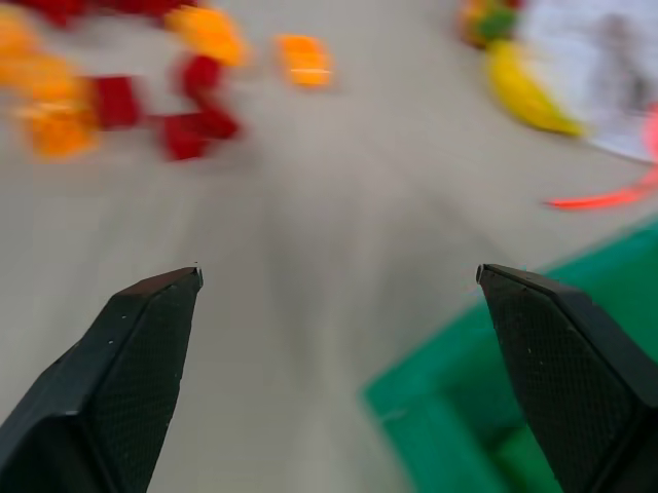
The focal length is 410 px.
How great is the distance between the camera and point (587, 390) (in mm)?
64

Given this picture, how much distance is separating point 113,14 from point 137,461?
38.5cm

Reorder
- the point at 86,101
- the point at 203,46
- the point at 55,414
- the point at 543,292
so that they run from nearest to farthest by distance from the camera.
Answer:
the point at 55,414
the point at 543,292
the point at 86,101
the point at 203,46

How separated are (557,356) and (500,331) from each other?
0.96 inches

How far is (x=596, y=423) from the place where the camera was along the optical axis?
0.203 ft

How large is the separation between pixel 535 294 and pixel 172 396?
0.244ft

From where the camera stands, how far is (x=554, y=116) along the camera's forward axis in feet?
1.266

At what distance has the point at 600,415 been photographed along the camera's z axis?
61 millimetres

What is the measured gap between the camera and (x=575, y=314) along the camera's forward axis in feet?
0.225

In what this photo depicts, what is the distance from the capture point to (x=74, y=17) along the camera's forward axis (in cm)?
31.9

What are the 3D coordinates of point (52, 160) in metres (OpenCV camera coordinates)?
(-0.167, -0.052, 0.248)

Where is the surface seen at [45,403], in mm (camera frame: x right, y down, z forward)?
(-38, 22, 55)

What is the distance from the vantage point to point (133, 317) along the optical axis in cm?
6.8

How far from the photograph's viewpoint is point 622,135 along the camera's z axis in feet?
1.345

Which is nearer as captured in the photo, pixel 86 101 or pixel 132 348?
pixel 132 348

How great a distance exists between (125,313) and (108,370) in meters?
0.012

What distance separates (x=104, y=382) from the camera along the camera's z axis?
2.28 inches

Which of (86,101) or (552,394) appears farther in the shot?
(86,101)

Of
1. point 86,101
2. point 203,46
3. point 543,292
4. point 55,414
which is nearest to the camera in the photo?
point 55,414

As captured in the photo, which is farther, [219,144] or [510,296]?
[219,144]

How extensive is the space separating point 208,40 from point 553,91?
0.327 metres

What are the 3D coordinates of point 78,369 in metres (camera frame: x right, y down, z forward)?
(-0.036, 0.018, 0.059)

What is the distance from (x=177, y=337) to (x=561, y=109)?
1.409 ft
